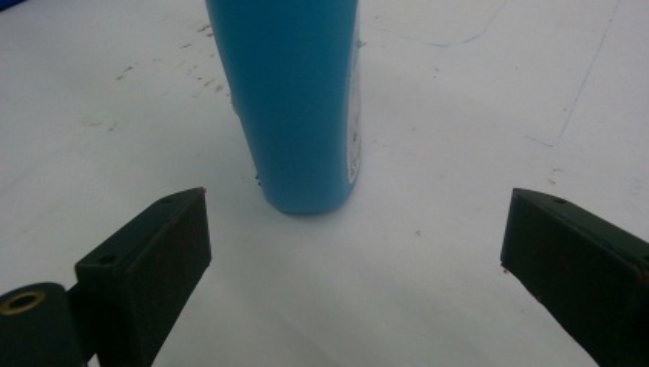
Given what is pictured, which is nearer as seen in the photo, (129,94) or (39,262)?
(39,262)

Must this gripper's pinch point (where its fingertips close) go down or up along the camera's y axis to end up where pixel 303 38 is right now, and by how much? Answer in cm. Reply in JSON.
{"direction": "up", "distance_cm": 5.3}

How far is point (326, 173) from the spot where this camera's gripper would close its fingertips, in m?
0.05

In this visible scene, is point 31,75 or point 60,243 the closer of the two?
point 60,243

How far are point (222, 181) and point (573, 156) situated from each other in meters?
0.20

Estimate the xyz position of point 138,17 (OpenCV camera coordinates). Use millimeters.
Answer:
(-174, -155, 309)

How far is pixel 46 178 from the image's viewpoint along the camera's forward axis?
0.677 feet

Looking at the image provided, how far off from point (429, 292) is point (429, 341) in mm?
21

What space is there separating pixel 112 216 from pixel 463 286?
18.8cm

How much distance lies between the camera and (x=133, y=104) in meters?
0.24

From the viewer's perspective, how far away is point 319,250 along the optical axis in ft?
0.55

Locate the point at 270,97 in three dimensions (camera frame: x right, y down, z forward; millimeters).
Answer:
(-20, -32, 123)

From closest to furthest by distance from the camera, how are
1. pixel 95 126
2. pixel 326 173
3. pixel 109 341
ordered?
pixel 109 341 → pixel 326 173 → pixel 95 126

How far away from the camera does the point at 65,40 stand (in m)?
0.30

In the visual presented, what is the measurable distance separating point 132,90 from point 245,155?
11.7cm

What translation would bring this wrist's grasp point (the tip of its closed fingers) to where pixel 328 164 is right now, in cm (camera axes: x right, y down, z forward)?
(-0.7, -1.5, 4.1)

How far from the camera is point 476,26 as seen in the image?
27.2cm

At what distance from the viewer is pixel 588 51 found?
0.806ft

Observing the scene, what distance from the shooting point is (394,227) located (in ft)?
0.56

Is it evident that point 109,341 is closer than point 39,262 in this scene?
Yes

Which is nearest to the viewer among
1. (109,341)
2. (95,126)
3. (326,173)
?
(109,341)

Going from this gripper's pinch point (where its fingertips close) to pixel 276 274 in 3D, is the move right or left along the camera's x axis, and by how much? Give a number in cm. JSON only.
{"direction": "left", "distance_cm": 3.2}

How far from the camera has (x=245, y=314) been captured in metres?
0.15

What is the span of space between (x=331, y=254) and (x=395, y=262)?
31 mm

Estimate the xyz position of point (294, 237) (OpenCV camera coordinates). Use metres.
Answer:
(-0.015, 0.028, 0.172)

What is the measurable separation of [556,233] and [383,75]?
0.19 meters

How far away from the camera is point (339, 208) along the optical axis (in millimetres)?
180
